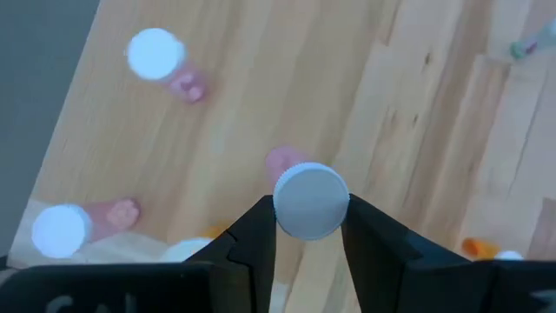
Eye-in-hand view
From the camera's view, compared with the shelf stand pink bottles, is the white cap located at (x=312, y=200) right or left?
right
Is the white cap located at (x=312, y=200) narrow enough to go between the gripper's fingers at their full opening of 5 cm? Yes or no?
yes
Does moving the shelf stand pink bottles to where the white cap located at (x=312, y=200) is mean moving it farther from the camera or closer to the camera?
closer
